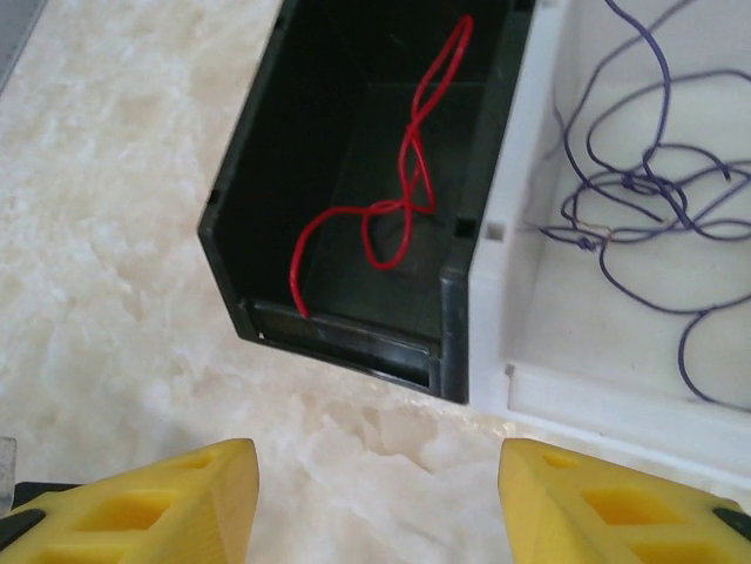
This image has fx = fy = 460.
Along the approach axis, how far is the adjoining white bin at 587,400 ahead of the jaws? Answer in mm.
56 mm

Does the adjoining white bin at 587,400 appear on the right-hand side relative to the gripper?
yes

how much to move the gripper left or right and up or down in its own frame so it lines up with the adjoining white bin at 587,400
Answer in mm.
right 72 mm / down 31 mm

